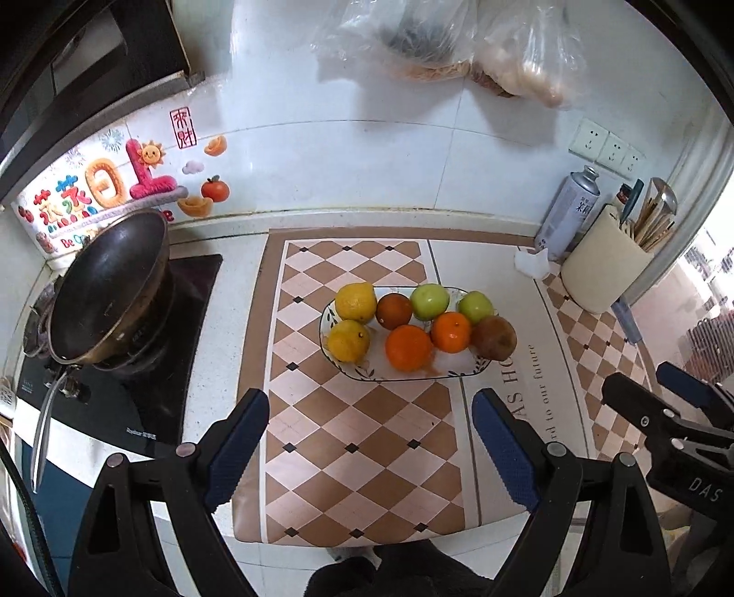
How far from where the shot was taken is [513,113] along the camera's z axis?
0.361 m

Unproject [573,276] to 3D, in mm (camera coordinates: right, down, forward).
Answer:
(451, -78, 501)

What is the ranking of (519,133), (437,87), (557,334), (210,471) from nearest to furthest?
1. (210,471)
2. (437,87)
3. (519,133)
4. (557,334)

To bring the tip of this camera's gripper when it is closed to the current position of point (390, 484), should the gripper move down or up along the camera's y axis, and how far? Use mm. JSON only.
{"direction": "down", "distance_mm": 193}

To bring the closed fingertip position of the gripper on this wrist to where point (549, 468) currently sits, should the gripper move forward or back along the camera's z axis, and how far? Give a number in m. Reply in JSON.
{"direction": "back", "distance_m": 0.068}

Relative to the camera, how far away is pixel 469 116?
0.380 m

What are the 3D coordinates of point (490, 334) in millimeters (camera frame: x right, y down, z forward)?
(166, 30, 361)

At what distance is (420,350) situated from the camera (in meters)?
0.376

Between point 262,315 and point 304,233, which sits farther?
point 304,233

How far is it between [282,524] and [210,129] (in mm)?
620

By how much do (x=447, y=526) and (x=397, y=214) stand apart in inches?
22.13

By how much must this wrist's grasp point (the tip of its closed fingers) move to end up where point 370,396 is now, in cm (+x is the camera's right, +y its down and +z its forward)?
(0.2, 8.5, 25.9)

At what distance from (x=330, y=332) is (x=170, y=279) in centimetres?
30.6

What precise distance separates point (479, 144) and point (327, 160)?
0.283 m

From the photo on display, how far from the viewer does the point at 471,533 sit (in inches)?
11.14

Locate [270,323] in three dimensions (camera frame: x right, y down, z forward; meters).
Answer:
(-0.162, 0.019, 0.445)

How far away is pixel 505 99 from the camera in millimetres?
341

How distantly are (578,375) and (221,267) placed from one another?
0.728m

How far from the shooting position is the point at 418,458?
1.127 feet

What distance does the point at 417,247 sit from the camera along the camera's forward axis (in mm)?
559

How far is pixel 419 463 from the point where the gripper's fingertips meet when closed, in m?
0.278

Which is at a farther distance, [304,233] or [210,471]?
[304,233]

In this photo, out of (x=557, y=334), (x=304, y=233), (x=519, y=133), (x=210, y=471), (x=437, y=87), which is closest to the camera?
(x=210, y=471)

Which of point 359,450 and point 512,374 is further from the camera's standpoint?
point 512,374

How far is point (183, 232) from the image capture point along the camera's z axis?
523 mm

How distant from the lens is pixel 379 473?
33.0 cm

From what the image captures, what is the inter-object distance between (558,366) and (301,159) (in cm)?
60.2
